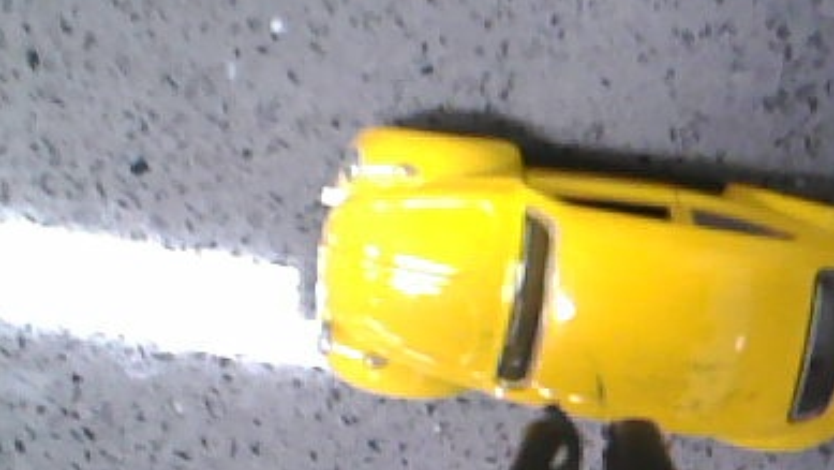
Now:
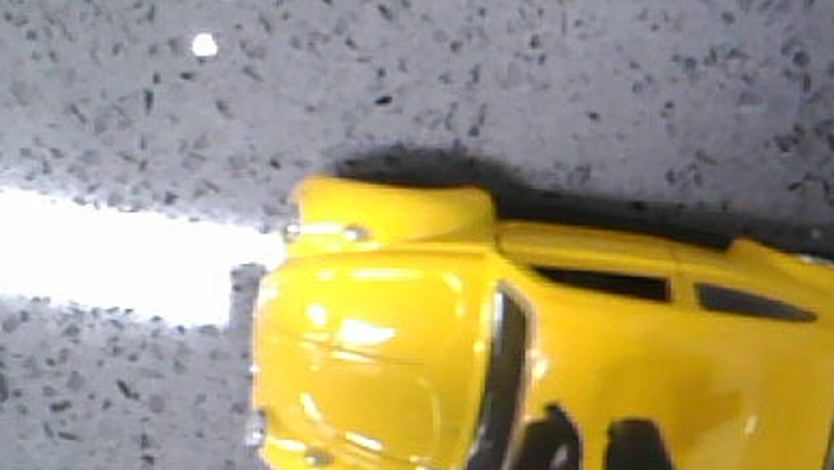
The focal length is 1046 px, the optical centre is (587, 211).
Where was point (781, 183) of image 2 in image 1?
[768, 139]
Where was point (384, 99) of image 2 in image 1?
[428, 69]
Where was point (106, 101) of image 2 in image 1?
[195, 72]
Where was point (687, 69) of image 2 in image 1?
[685, 42]
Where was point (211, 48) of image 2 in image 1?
[282, 27]
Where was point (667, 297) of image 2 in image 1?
[668, 218]
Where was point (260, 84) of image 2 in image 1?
[323, 57]
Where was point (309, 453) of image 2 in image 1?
[368, 357]
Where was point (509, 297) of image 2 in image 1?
[535, 219]
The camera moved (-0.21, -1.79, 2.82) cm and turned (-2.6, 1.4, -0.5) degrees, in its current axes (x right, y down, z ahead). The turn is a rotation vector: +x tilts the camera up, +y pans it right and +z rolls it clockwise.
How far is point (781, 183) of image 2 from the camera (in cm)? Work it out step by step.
In image 1: (768, 139)
Lens distortion: small
Without the rotation = (768, 139) rotated by (2.6, -1.4, 0.5) degrees = (743, 93)
Disparity in y = 93 - 183 = -90 px
Pixels from centre = 93 - 211 = -118 px
Depth = (focal length * move down - pixels from centre * move ahead) / disparity = (1046 * (-1.79) - (-118) * 2.82) / (-90) = (-1872.34 - (-332.76)) / (-90) = -1539.58 / (-90) = 17.1 cm
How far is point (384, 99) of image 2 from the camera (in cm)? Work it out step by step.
In image 1: (428, 69)
Lens distortion: small
Without the rotation = (428, 69) rotated by (2.6, -1.4, 0.5) degrees = (402, 18)
Disparity in y = 18 - 99 = -81 px
Pixels from centre = 18 - 211 = -193 px
Depth = (focal length * move down - pixels from centre * move ahead) / disparity = (1046 * (-1.79) - (-193) * 2.82) / (-81) = (-1872.34 - (-544.26)) / (-81) = -1328.08 / (-81) = 16.4 cm
